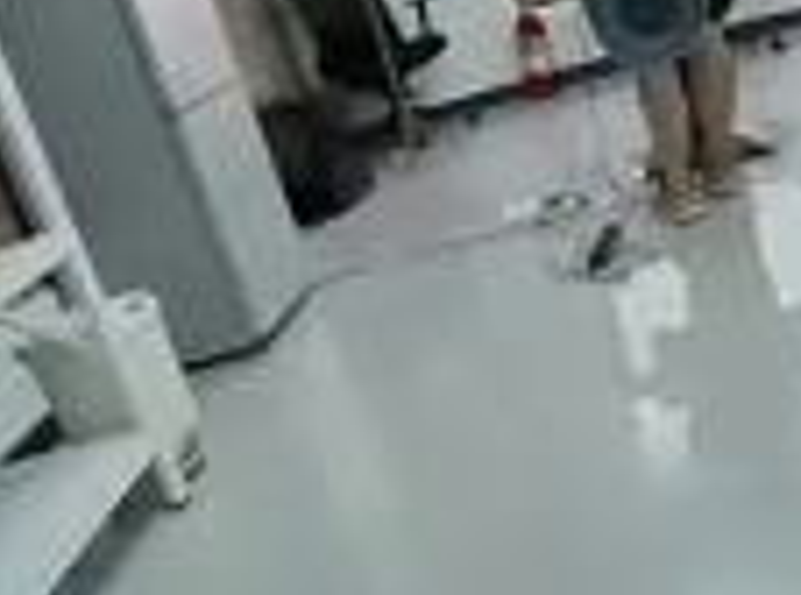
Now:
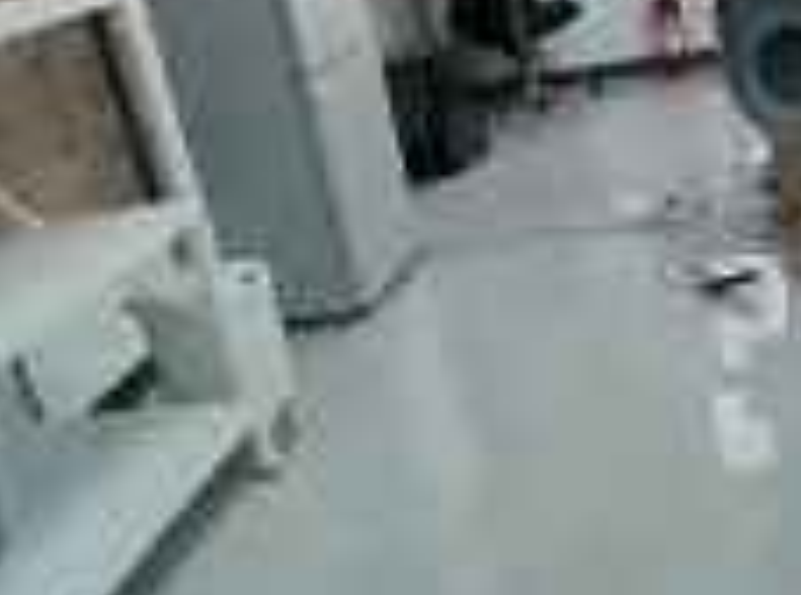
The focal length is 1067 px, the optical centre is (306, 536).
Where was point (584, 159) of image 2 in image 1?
[468, 184]
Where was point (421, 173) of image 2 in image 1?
[306, 213]
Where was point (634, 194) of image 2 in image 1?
[519, 202]
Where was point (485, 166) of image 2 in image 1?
[369, 202]
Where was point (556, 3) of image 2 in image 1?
[421, 38]
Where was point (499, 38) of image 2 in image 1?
[371, 81]
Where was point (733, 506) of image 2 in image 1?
[655, 477]
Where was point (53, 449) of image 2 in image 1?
out of view
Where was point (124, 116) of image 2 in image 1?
out of view
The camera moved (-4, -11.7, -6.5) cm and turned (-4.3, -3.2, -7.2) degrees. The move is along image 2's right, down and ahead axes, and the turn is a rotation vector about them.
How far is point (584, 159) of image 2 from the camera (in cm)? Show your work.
In image 1: (468, 184)
Lens distortion: too large to triangulate
Estimated depth ~ 382.4 cm
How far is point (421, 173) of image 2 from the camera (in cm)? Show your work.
In image 1: (306, 213)
Lens distortion: too large to triangulate
Estimated depth ~ 407.3 cm
